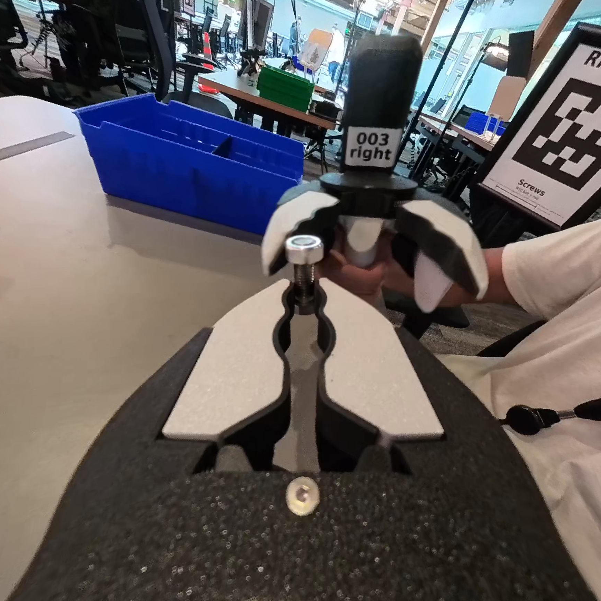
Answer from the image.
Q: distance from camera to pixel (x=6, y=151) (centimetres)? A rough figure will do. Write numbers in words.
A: forty-three centimetres
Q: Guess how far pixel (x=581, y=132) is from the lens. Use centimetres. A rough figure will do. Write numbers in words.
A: fifty-three centimetres
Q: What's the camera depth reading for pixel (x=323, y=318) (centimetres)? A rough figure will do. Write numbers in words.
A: ten centimetres
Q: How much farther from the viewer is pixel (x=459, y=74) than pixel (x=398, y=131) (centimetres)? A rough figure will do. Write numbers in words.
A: four hundred sixty-two centimetres
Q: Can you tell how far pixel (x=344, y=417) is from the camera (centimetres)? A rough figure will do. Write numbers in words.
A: seven centimetres
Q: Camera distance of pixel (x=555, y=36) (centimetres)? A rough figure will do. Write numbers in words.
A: two hundred eighty-six centimetres
